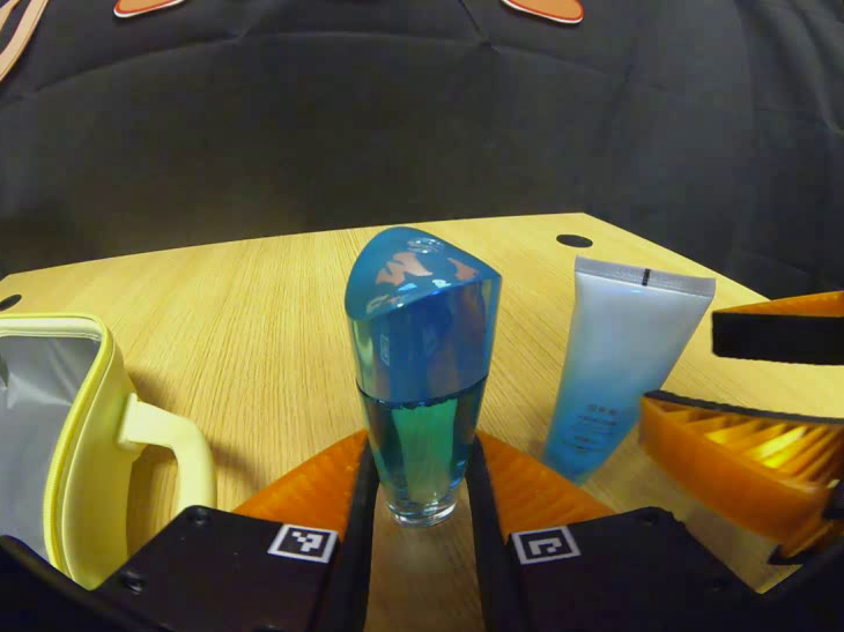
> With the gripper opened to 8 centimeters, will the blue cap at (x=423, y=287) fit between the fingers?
Yes.
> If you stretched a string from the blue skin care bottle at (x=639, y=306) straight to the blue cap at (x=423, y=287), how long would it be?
Estimated: 7.8 centimeters.
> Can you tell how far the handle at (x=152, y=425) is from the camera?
Depth: 13.6 centimeters.
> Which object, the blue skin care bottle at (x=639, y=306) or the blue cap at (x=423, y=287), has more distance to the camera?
My answer is the blue skin care bottle.
